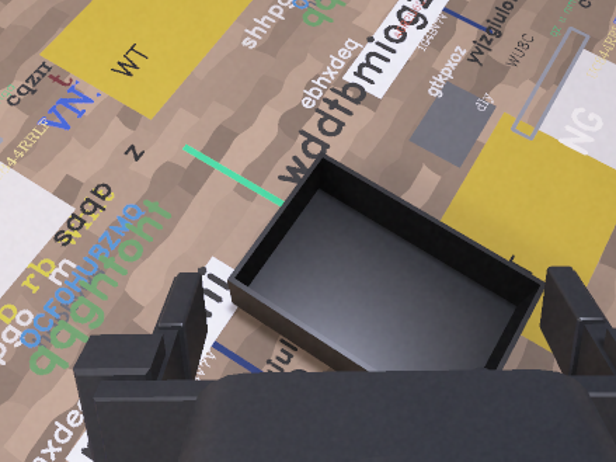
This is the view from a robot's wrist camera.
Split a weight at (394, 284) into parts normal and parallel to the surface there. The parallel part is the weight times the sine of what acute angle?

0°

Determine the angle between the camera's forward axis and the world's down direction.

23°

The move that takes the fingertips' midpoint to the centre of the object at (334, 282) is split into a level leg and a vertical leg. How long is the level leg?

0.051 meters

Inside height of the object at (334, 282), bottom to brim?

0.035 meters

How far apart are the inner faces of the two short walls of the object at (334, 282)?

0.118 meters

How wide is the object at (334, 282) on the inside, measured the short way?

0.074 meters

